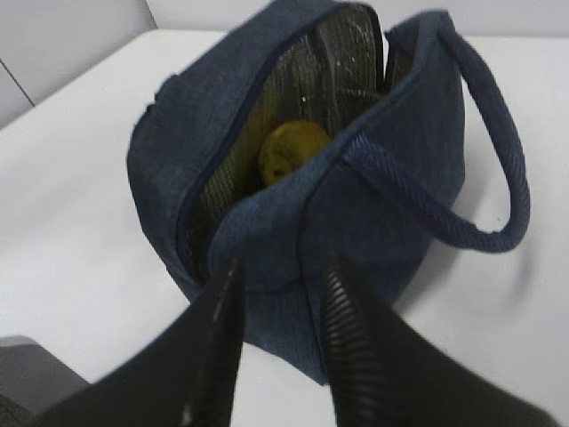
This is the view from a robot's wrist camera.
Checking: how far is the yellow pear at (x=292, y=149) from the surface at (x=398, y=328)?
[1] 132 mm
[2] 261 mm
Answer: 2
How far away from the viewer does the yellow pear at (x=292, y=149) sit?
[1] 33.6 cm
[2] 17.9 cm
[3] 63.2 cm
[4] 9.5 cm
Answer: 1
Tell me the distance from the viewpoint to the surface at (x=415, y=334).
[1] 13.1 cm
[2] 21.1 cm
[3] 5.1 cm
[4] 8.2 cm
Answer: 4
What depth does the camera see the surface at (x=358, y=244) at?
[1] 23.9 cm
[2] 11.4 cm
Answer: 1
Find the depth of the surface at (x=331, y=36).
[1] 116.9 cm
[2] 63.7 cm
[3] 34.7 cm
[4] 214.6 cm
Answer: 3
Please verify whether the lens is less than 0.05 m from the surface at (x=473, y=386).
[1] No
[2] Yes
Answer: 1
